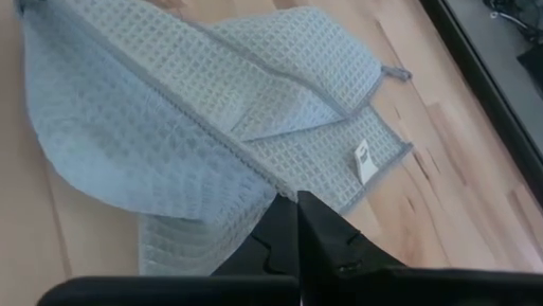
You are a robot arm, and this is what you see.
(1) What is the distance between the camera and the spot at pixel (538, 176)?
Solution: Approximately 39.0 centimeters.
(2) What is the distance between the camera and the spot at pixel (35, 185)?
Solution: Approximately 19.2 centimeters.
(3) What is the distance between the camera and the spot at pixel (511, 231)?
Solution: Approximately 35.5 centimeters.
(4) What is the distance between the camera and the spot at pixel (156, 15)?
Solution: Approximately 24.8 centimeters.
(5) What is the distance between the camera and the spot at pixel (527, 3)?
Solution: Approximately 258.2 centimeters.
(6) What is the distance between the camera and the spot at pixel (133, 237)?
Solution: Approximately 20.5 centimeters.
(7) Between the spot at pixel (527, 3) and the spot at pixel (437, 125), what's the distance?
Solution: Approximately 299.8 centimeters.
